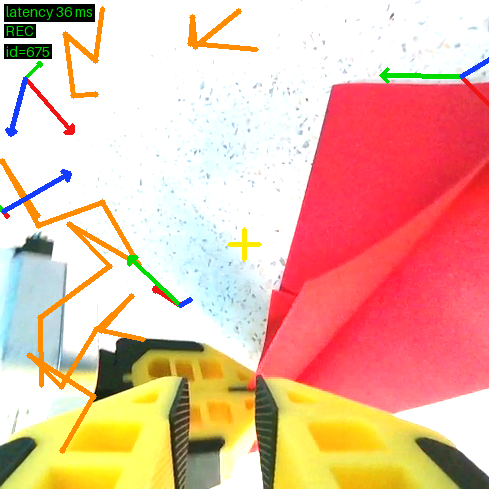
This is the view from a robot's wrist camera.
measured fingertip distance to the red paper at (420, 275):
10.3 cm
